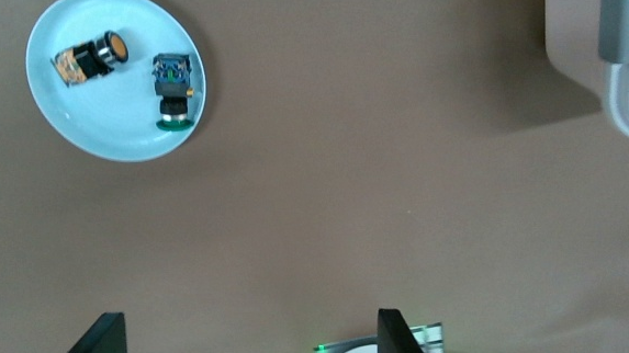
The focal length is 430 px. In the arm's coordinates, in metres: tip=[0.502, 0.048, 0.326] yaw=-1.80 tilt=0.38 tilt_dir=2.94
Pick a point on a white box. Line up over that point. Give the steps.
White box: at (584, 0)
Where the gripper would land: (267, 76)
Offset right in the picture ≈ 0.256 m
Offset up in the picture ≈ 0.086 m
Picture right, in the arm's axes = (cos(yaw), sin(yaw)) = (cos(-1.80), sin(-1.80)) = (-0.227, -0.974)
Picture up, in the arm's axes = (-sin(yaw), cos(yaw)) = (0.974, -0.227)
Move = offset right · picture right + offset up · picture up = 0.256 · (-0.227, -0.974) + 0.086 · (0.974, -0.227) = (0.026, -0.269) m
Goal = tip + move = (0.502, 0.048) + (0.026, -0.269) = (0.528, -0.221) m
Distance to move = √(0.026² + (-0.269)²) = 0.270 m
Lined up before the move (within 0.02 m)? 0.270 ≥ 0.02, so no
